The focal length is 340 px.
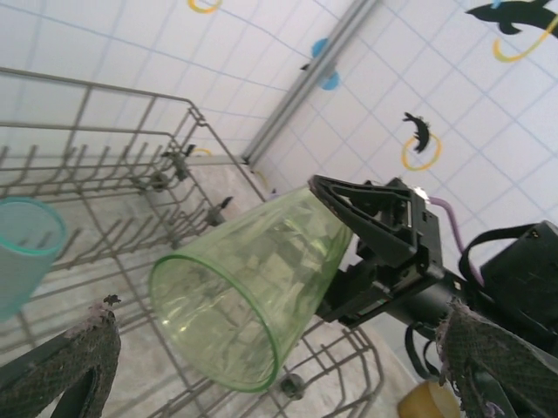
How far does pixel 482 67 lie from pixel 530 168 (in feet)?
0.644

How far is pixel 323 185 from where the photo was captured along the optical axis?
235 millimetres

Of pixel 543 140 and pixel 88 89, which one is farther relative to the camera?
pixel 543 140

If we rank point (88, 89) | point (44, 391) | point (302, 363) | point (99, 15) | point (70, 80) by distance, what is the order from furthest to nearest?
point (302, 363) → point (88, 89) → point (70, 80) → point (99, 15) → point (44, 391)

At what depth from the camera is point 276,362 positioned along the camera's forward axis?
16.6cm

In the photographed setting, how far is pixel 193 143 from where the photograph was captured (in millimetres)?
723

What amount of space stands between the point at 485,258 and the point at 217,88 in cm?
59.2

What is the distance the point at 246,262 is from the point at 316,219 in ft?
0.241

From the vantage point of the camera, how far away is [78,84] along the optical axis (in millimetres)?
453

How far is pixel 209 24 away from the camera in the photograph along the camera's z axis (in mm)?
517

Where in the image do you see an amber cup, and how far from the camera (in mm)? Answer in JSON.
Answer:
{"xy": [427, 401], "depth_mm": 537}

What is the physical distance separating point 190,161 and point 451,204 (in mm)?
536

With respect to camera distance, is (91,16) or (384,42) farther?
(384,42)

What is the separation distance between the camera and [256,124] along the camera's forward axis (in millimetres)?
818

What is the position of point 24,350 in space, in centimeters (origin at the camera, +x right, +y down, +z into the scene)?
(-24.5, 13.5, 32.6)

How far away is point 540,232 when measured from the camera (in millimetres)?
229

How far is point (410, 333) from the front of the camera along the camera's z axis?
0.264 meters

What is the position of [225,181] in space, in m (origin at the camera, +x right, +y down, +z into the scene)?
(-0.112, -0.062, 0.732)
